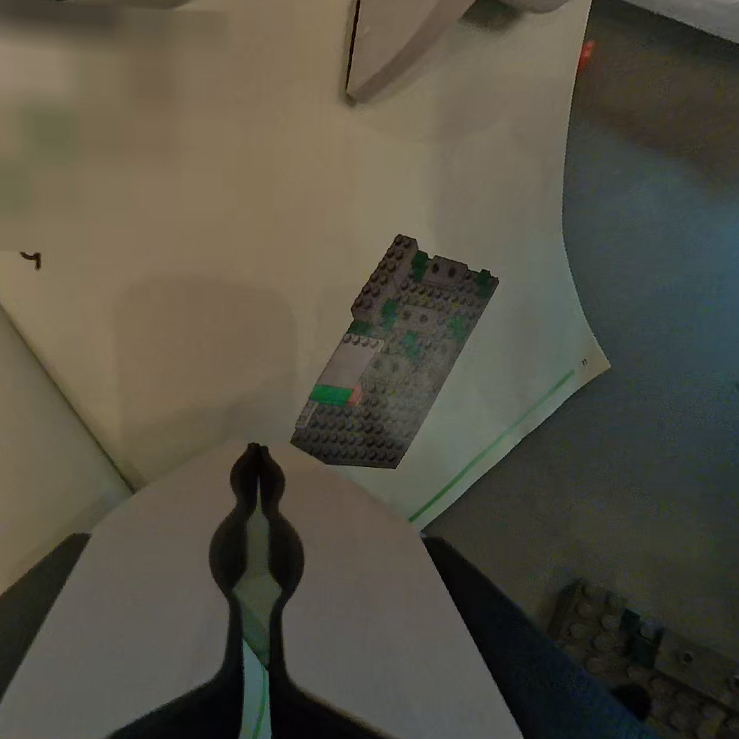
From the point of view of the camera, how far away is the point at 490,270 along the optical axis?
22.9 cm

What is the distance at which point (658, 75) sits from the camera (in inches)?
16.38

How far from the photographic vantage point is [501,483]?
23.9 cm

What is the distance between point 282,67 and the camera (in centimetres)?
15.6

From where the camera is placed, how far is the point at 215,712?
0.197ft

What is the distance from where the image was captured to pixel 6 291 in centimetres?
12.4

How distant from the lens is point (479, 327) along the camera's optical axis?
23.0 centimetres

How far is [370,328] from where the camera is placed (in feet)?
0.638

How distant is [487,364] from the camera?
23.7 centimetres

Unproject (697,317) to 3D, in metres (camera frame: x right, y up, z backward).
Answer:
(0.145, 0.017, -0.303)

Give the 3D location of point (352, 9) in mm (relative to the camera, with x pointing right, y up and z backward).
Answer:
(-7, 85, -162)
